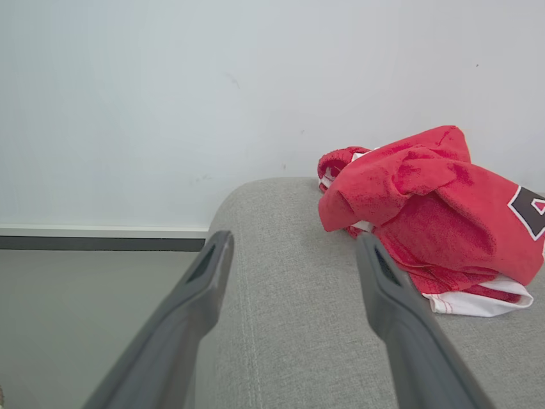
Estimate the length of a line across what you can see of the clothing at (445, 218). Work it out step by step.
Physical span ~ 24.3 cm
Opposite edges: (349, 147), (530, 282)
Apparent span = sqrt((530 - 349)**2 + (282 - 147)**2) = 226 px
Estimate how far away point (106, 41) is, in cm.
52.7
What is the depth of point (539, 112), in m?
0.778
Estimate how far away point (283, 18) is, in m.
0.561
